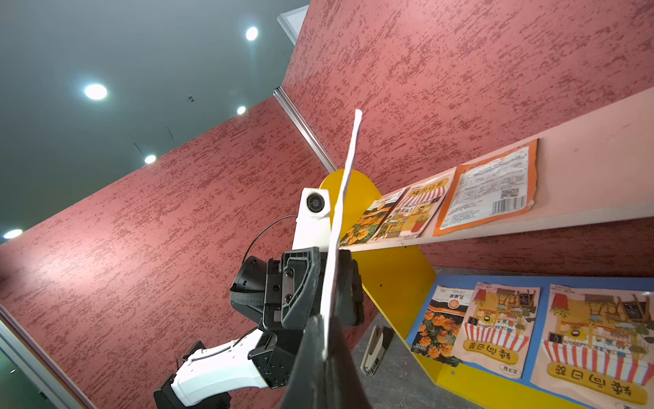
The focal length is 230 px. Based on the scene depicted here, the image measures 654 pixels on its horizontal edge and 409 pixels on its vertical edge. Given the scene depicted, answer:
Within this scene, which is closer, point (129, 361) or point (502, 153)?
point (502, 153)

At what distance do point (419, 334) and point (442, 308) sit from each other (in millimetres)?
76

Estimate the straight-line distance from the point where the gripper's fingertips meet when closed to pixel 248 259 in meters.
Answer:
0.241

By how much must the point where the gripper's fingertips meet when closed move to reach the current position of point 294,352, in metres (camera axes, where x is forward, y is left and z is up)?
(0.200, 0.037, -0.132)

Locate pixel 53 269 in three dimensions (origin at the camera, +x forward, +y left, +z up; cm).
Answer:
(62.5, 73.5, -17.6)

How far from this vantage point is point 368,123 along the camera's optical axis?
2.457ft

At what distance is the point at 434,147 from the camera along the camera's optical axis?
24.98 inches

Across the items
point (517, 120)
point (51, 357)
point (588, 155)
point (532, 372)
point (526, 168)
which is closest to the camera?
point (588, 155)

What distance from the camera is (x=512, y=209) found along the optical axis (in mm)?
239

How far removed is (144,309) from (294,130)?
78.5cm

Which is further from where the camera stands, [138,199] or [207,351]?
[138,199]

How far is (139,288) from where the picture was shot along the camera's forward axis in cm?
69.1

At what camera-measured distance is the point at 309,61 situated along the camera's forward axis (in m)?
0.772

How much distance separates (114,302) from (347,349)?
87.8 centimetres

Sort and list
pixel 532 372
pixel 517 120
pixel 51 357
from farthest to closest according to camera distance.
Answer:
pixel 51 357 > pixel 517 120 > pixel 532 372

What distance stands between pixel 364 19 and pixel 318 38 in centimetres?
17.7

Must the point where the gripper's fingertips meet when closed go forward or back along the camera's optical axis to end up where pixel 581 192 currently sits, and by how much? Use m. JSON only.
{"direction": "forward", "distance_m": 0.106}

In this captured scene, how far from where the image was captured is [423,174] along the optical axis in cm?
71.5

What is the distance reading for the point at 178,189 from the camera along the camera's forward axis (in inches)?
30.71

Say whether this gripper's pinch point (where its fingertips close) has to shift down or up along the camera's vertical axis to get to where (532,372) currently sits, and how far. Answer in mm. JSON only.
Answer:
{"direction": "down", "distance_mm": 190}

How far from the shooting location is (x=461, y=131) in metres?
0.560

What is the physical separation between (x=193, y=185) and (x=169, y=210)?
0.107m

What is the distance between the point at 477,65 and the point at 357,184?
13.24 inches

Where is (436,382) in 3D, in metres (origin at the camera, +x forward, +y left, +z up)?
(0.556, -0.277, -0.414)

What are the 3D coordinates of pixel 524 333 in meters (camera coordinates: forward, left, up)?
(0.388, -0.343, -0.211)

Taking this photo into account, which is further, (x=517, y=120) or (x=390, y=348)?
(x=390, y=348)

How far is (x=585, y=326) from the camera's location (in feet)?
1.119
